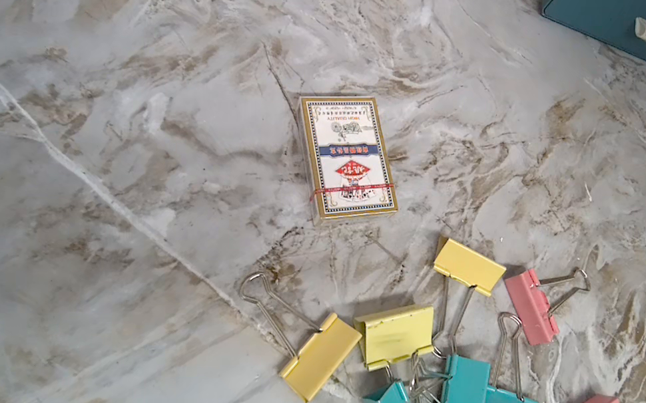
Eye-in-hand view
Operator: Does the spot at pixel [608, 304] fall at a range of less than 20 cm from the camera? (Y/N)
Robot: N
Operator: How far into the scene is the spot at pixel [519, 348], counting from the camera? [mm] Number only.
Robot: 326
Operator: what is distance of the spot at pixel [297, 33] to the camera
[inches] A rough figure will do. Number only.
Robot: 14
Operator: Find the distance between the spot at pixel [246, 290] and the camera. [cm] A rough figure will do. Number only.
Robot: 29
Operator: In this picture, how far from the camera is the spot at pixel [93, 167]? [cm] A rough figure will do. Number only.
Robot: 30
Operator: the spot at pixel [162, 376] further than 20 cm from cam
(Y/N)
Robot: Y
